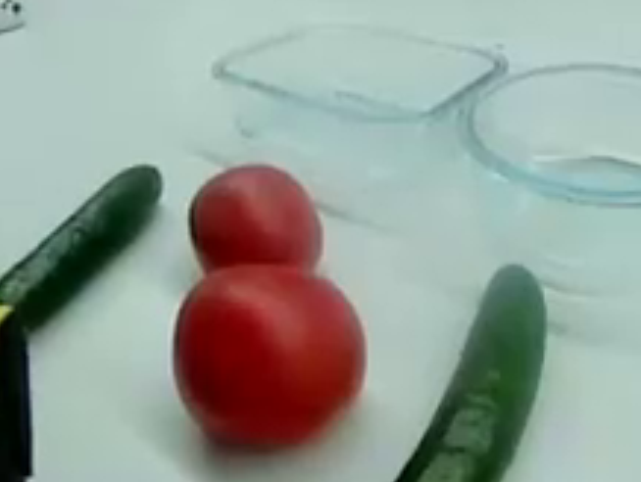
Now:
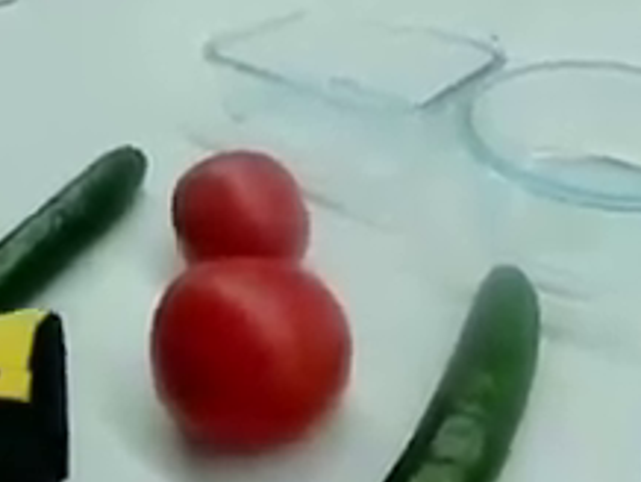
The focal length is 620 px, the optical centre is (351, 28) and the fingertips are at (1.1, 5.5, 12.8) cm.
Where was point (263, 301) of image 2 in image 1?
[278, 306]
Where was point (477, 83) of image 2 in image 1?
[480, 90]
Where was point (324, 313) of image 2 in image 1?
[338, 315]
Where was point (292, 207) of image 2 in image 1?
[304, 216]
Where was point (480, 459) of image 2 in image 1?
[490, 449]
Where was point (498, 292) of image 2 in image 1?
[505, 290]
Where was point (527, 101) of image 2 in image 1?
[529, 105]
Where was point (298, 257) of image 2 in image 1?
[311, 263]
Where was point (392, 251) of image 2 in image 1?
[401, 254]
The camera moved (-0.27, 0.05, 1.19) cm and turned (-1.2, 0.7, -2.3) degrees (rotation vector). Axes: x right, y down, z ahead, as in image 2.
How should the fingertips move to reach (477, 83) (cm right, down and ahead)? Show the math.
In image 1: (480, 90)
Lens distortion: small
Corrected for the turn = (480, 90) rotated by (1.2, -0.7, 2.3) degrees = (470, 82)
Shift in x = 470 - 477 = -7 px, too small to triangulate
Depth ≈ 37.1 cm
Right of the camera ≈ 7.7 cm
Down from the camera ≈ 3.3 cm
Offset = (right, down, depth) - fingertips = (7.7, 3.3, 37.1) - (1.1, 5.5, 12.8) = (6.6, -2.2, 24.3) cm
Between the fingers? no
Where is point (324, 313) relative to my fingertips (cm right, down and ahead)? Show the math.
In image 1: (338, 315)
Lens distortion: large, but it has little effect on this depth
Corrected for the turn = (338, 315) rotated by (1.2, -0.7, 2.3) degrees = (319, 299)
Shift in y = 299 - 313 = -14 px
Pixels from centre = 299 - 28 = 271 px
Depth = (focal length * move down - pixels from centre * move ahead) / shift = (620 * 0.05 - 271 * 1.19) / (-14) = (31 - 322.49) / (-14) = -291.49 / (-14) = 20.8 cm
Right of the camera ≈ -1.0 cm
Down from the camera ≈ 10.3 cm
Offset = (right, down, depth) - fingertips = (-1.0, 10.3, 20.8) - (1.1, 5.5, 12.8) = (-2.1, 4.8, 8.0) cm
Between the fingers? no
